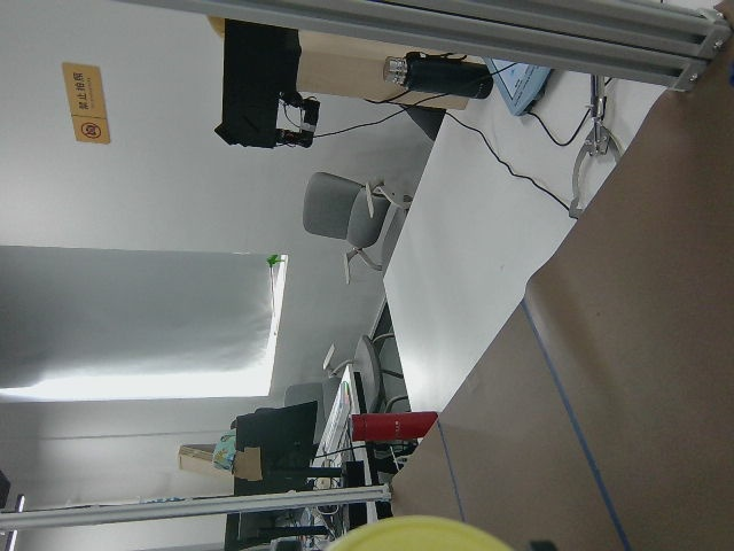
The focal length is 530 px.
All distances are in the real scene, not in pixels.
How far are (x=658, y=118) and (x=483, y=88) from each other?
2.011 feet

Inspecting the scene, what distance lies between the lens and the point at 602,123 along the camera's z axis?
764 millimetres

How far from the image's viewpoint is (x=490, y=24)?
42.4cm

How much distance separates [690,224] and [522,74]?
1.767 feet

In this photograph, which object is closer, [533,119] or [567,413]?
[567,413]

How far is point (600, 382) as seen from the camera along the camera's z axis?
629 mm

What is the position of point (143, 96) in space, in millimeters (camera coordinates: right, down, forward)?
(-1040, -818, 2454)

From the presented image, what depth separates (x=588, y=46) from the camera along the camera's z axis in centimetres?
45.3

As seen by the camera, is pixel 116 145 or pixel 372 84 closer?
pixel 372 84

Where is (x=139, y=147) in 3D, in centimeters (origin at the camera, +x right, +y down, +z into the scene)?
(-114.6, -63.1, 265.2)

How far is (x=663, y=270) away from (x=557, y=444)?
28.7cm

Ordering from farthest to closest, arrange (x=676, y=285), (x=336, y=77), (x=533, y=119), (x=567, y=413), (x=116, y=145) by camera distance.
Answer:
(x=116, y=145) → (x=336, y=77) → (x=533, y=119) → (x=567, y=413) → (x=676, y=285)

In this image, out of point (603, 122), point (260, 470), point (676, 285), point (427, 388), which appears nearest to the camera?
point (676, 285)

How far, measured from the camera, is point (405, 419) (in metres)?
1.315

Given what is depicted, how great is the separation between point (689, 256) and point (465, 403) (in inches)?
21.32

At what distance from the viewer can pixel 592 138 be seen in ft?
2.589

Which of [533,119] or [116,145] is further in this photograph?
[116,145]

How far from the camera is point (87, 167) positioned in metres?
2.686

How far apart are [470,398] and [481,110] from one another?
24.44 inches

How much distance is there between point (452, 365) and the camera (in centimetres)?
127.1

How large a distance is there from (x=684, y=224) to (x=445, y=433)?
664 mm

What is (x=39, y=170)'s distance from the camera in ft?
8.730

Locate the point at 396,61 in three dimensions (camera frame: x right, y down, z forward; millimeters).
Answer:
(56, -429, 1072)
